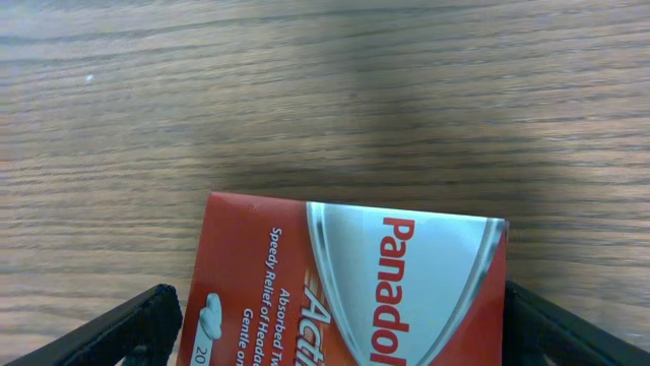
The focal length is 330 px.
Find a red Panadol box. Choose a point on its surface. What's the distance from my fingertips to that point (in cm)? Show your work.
Where the fingertips would meet: at (323, 299), depth ~ 9.5 cm
Red Panadol box: at (337, 285), depth ~ 8.5 cm
Forward = object depth - fingertip depth = 8.5 - 9.5 = -1.0 cm
Right of the fingertips ~ 0.4 cm
Down from the fingertips ~ -0.7 cm
Total distance = sqrt(forward**2 + right**2 + down**2) = sqrt((-1.0)**2 + 0.4**2 + (-0.7)**2) = 1.3 cm
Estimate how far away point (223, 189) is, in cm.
13.6
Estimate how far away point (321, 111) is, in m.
0.135
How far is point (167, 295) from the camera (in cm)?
8.9
